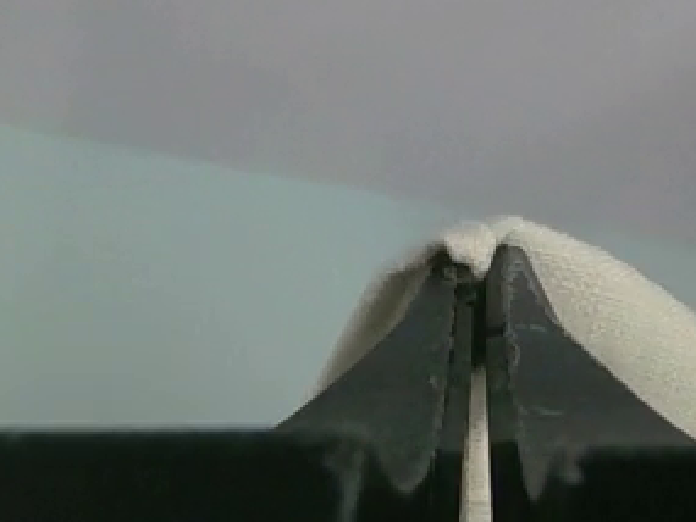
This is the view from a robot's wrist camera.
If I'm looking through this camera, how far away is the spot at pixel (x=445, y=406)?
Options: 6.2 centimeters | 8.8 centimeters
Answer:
8.8 centimeters
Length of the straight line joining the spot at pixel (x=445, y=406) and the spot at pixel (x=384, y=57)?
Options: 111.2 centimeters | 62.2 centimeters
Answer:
62.2 centimeters
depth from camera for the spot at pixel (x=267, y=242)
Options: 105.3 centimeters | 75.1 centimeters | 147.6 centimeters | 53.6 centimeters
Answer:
75.1 centimeters
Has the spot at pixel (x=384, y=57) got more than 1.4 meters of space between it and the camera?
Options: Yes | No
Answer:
No
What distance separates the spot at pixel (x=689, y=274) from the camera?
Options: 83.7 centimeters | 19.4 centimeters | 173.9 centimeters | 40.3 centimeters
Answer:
83.7 centimeters
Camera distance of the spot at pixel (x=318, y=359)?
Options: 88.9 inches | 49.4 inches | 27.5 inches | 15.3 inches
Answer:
27.5 inches
